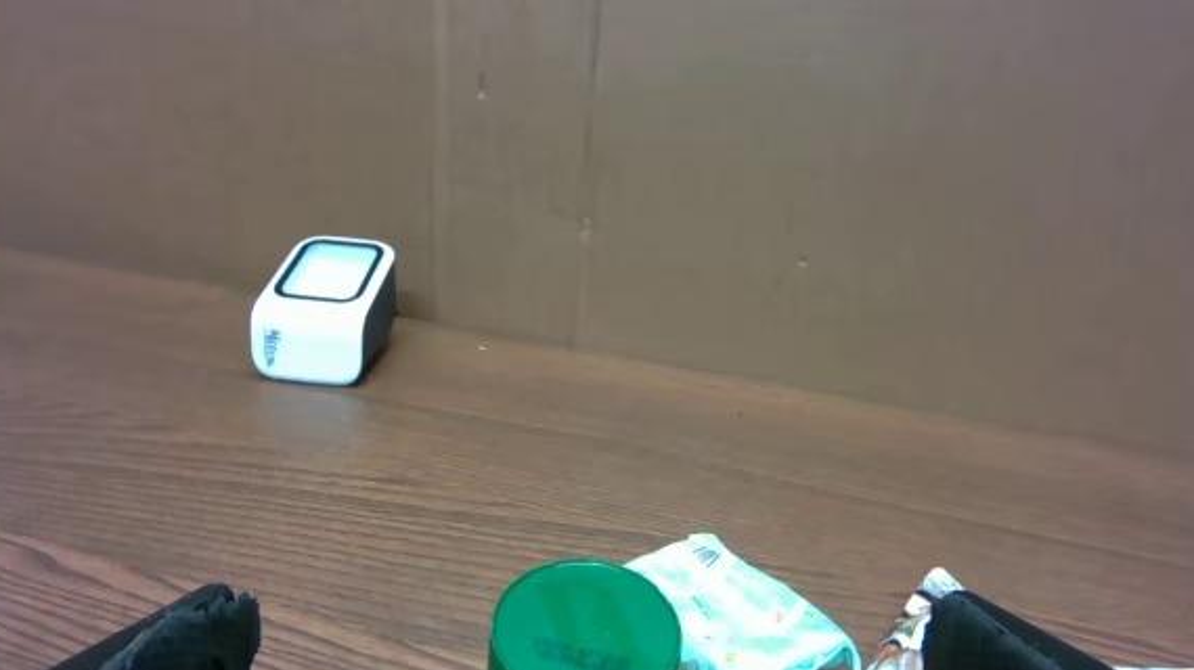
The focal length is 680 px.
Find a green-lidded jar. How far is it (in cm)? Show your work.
Position in the image: (583, 639)
Endpoints: (489, 657), (679, 657)
Size in pixels = 679 - 489 = 190 px
Physical size ≈ 6.1 cm
Depth = focal length × physical size / size in pixels = 680 × 6.1 / 190 = 21.8 cm
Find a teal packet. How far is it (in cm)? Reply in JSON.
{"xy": [761, 639], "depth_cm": 30.3}
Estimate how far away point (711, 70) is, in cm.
53.4
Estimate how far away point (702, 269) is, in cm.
59.7
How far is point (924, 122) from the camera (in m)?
0.512
